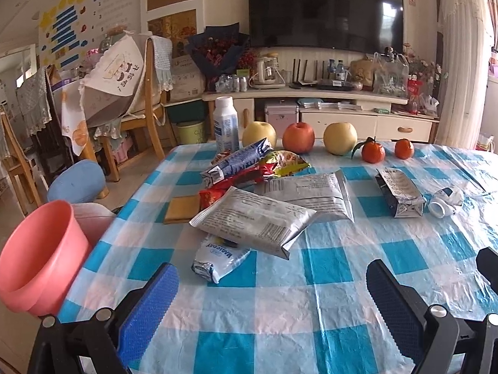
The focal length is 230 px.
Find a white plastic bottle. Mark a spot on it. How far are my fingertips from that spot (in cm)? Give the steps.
Where the fingertips would meet: pixel (274, 259), depth ≈ 13.1 cm
White plastic bottle: pixel (226, 115), depth ≈ 49.2 cm
Forward = object depth - fingertip depth = 49.2 - 13.1 = 36.1 cm
Right of the fingertips ≈ -10.9 cm
Down from the fingertips ≈ -22.3 cm
Distance = sqrt(forward^2 + right^2 + down^2) = sqrt(36.1^2 + (-10.9)^2 + (-22.3)^2) = 43.8 cm
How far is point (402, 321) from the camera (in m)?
0.068
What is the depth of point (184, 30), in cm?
131.9
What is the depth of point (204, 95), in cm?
139.6
